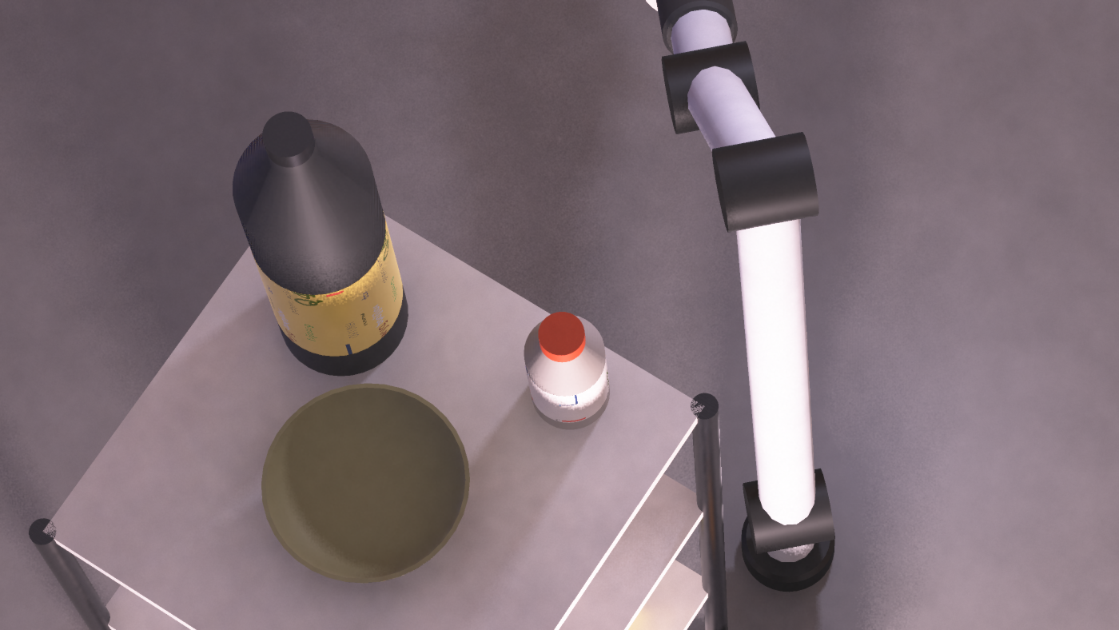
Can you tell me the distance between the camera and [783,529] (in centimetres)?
296.4

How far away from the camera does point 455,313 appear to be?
2486mm

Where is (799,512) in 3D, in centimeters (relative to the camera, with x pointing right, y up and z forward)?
(19.3, -15.9, 295.0)

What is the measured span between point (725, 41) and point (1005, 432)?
0.516 metres

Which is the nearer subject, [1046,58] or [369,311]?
[369,311]

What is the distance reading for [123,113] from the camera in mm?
3263

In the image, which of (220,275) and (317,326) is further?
(220,275)

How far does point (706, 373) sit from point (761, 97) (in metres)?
0.262

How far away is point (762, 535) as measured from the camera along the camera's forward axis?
296.5 centimetres

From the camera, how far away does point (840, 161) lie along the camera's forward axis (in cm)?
320.9

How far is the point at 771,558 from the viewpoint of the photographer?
3.050 m

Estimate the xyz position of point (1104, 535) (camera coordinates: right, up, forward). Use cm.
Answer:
(45.7, -18.5, 307.8)

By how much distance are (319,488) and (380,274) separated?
17.0cm

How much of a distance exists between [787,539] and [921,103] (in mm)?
467

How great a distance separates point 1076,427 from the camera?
10.212ft

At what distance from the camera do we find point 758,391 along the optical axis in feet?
9.156

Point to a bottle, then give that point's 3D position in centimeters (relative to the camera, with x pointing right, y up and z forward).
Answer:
[567, 371], at (0.5, -3.6, 236.8)
